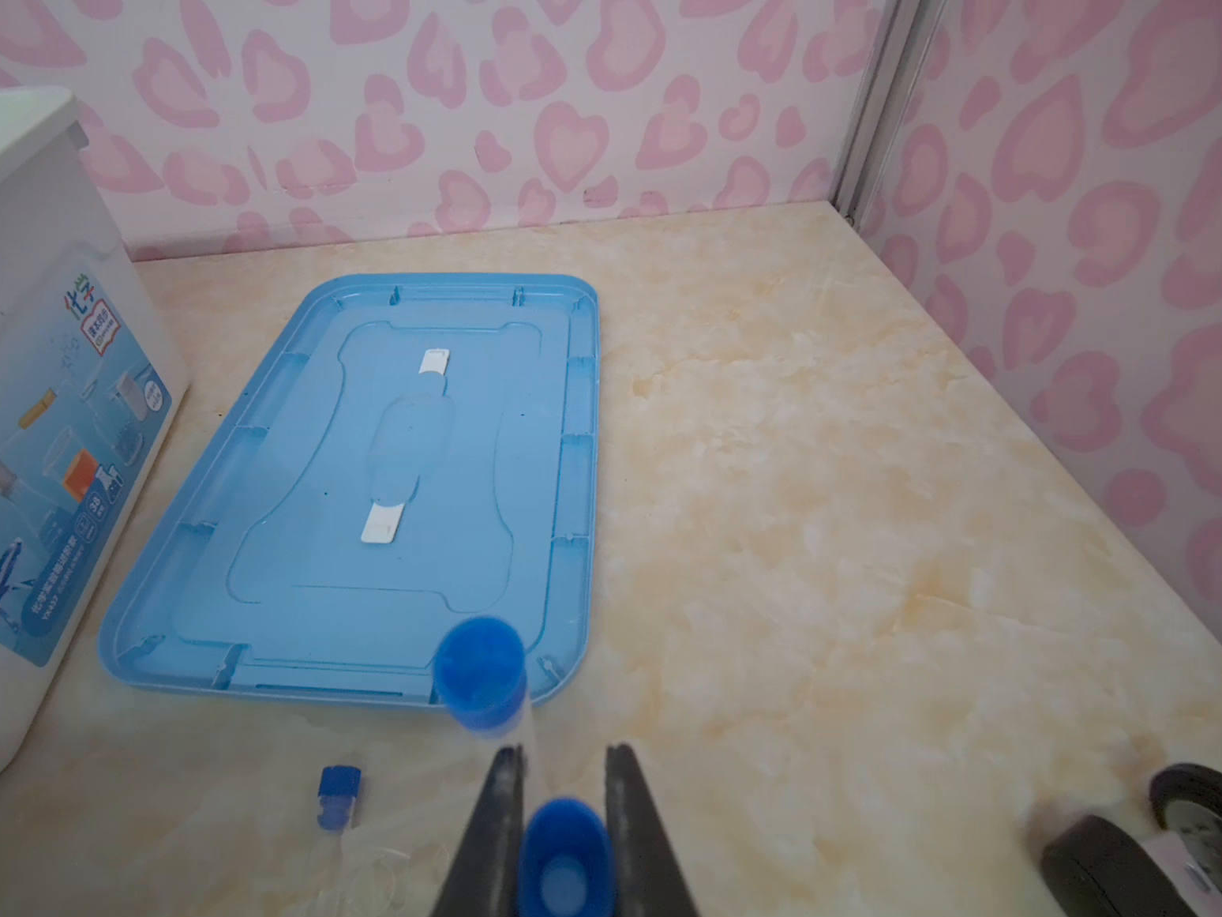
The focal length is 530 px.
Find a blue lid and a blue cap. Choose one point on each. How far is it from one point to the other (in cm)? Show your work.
Blue lid: at (382, 508), depth ~ 31.4 cm
Blue cap: at (481, 656), depth ~ 9.2 cm
Offset in the image plane ~ 9.2 cm
Depth offset = 31.4 - 9.2 = 22.2 cm
Straight-line distance = sqrt(offset in the image plane**2 + depth offset**2) = sqrt(9.2**2 + 22.2**2) = 24.0 cm
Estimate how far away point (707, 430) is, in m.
0.352
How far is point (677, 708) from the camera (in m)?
0.244
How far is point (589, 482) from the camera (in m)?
0.319
